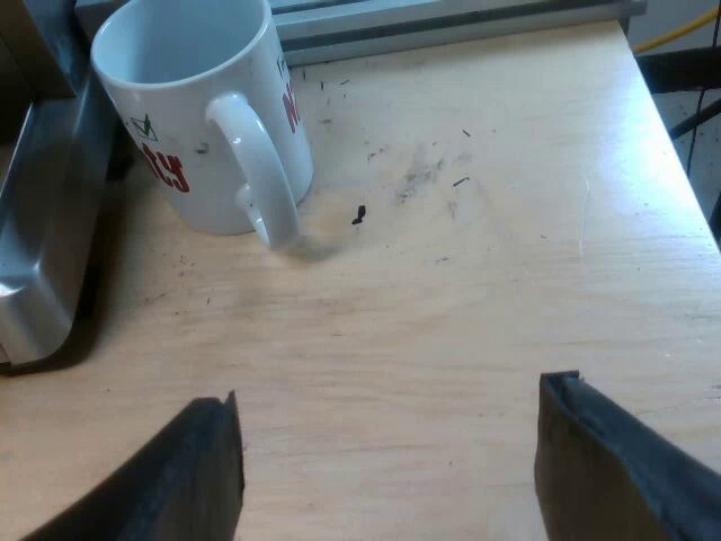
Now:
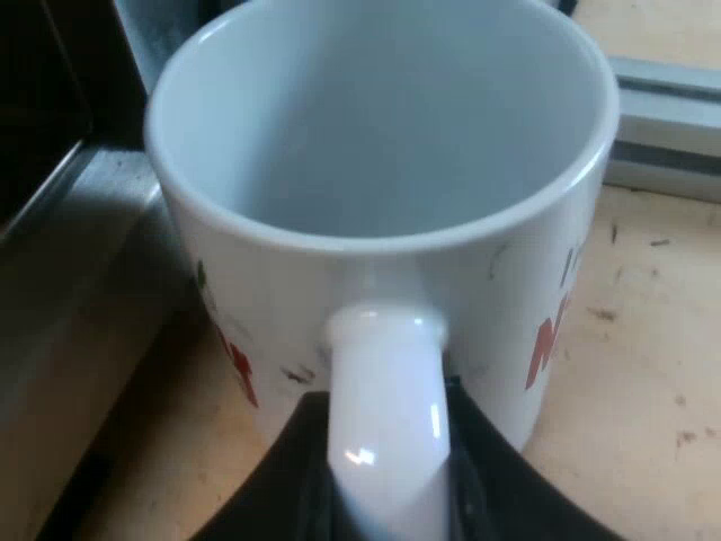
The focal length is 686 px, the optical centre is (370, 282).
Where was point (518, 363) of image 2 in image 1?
[266, 117]
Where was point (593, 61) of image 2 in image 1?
out of view
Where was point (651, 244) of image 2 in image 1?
[340, 84]
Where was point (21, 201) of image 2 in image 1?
[16, 136]
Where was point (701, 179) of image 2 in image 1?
[353, 45]
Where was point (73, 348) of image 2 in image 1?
[72, 187]
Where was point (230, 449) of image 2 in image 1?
[162, 234]
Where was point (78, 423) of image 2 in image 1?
[86, 224]
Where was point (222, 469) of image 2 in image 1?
[162, 243]
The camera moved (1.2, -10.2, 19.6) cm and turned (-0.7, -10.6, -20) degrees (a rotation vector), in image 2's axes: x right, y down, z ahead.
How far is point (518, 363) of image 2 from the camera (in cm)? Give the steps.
Match in image 1: (266, 117)
Lens distortion: small
With the camera's turn undone = (266, 117) rotated by (0.7, 10.6, 20) degrees = (455, 105)
Parallax in y = 105 - 363 = -258 px
Pixels from centre = 105 - 282 = -177 px
Depth = (focal length · move down - pixels from centre · move ahead) / parallax = (686 · (-10.2) - (-177) · 19.6) / (-258) = (-6997.2 - (-3469.2)) / (-258) = -3528 / (-258) = 13.7 cm
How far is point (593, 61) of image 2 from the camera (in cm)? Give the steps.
Match in image 1: out of view, so can't triangulate
Depth by eye ≈ 13.0 cm
